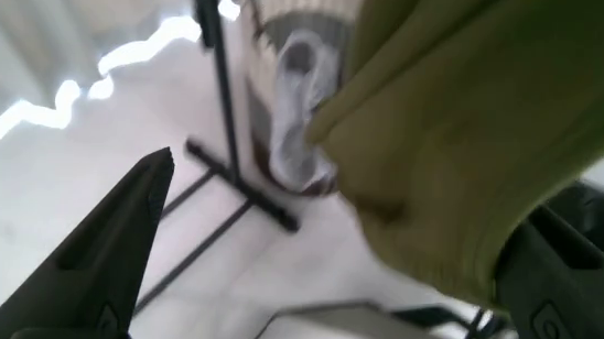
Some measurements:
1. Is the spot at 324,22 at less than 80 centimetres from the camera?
no
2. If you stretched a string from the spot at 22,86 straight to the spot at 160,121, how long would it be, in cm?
Around 38.3 centimetres, point to point.
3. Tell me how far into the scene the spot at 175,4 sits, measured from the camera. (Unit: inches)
I'd say 49.4 inches.
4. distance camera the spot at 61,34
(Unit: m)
Somewhere near 0.969 metres.
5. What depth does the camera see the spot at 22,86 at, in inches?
Close to 37.8 inches.
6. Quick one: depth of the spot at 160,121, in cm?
Around 108.7 centimetres.
